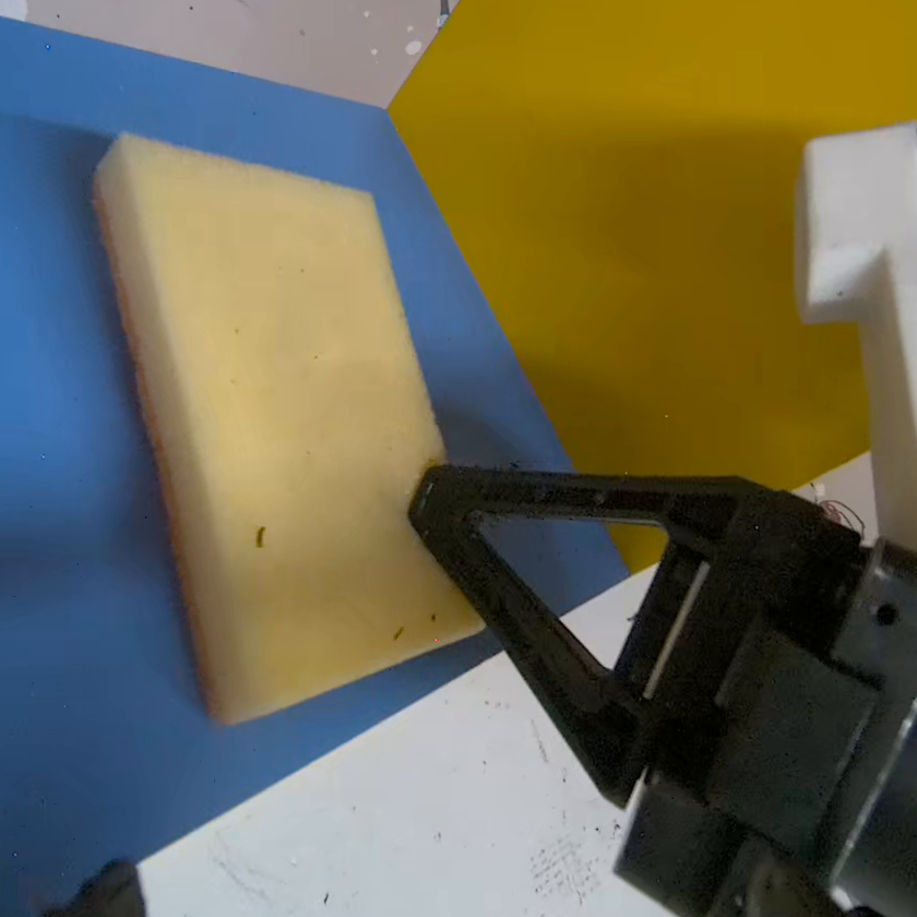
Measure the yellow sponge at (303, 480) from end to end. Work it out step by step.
True size ≈ 11.4 cm
Edges: (233, 160), (348, 682)
Size in pixels = sqrt((348 - 233)^2 + (682 - 160)^2) = 535 px
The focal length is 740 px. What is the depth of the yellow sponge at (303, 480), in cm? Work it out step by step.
Distance = focal length * true size / size in pixels = 740 * 11.4 / 535 = 15.8 cm
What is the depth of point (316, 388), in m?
0.17
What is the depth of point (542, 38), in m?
0.25
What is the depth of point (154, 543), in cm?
15.8
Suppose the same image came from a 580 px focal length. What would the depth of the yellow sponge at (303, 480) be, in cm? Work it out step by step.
Distance = focal length * true size / size in pixels = 580 * 11.4 / 535 = 12.4 cm
